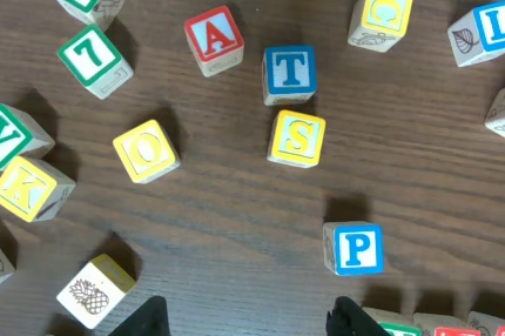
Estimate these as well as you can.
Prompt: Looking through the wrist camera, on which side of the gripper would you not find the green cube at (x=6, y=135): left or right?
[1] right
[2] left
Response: [1]

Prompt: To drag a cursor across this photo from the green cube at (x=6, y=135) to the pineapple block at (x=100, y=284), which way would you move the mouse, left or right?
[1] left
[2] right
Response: [2]

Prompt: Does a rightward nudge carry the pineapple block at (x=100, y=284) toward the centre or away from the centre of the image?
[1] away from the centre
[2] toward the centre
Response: [2]

